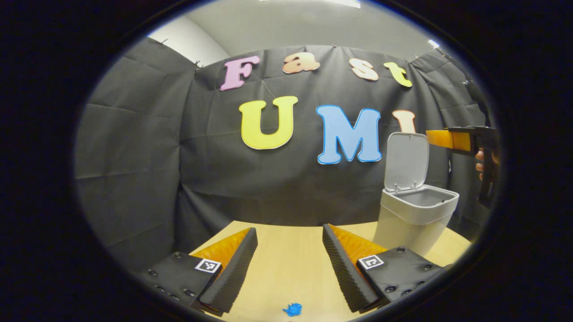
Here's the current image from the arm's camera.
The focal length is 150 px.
Depth to point (229, 150), please. I need it in centimeters. Digits only.
79.4

Depth to point (261, 92), please. I need it in centimeters. Digits only.
77.2

Depth to point (363, 73), please. I need it in centimeters. Digits only.
64.7

Depth to point (179, 222), please. I need it in centimeters. Digits only.
76.8

